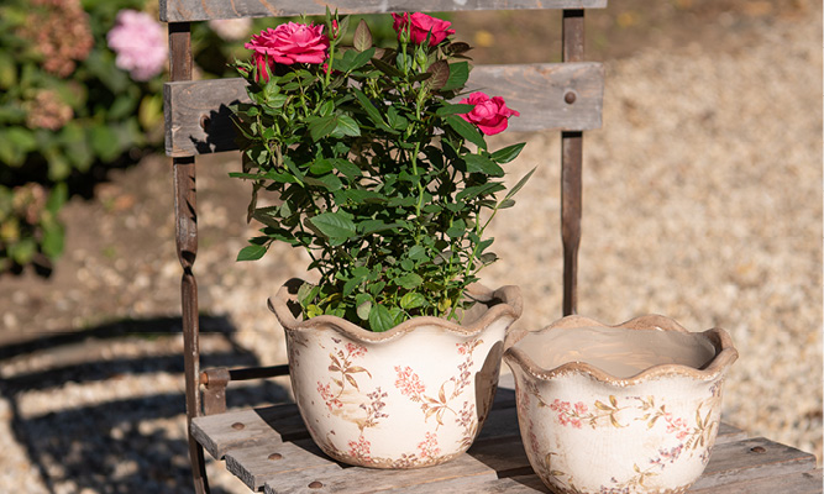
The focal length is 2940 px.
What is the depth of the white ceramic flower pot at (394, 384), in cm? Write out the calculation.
Opposite edges: (267, 306), (522, 306)
True size ≈ 20.8 cm
Size in the image = 522 - 267 = 255 px
Depth = focal length · true size / size in the image = 2940 · 20.8 / 255 = 239.8 cm
